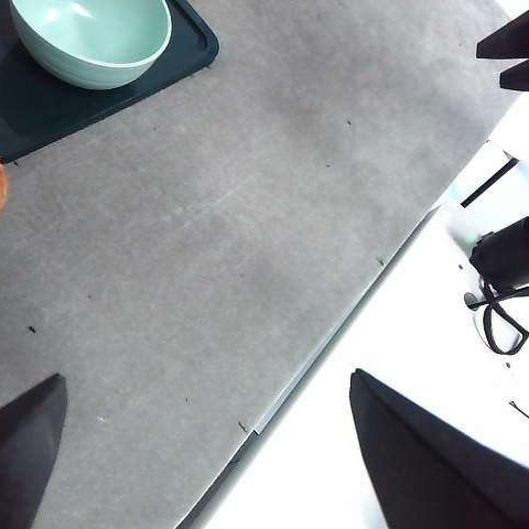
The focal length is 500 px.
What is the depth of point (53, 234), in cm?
35.0
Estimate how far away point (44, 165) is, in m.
0.367
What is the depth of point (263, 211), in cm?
43.9
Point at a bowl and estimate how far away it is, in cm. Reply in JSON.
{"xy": [97, 44], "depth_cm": 42.4}
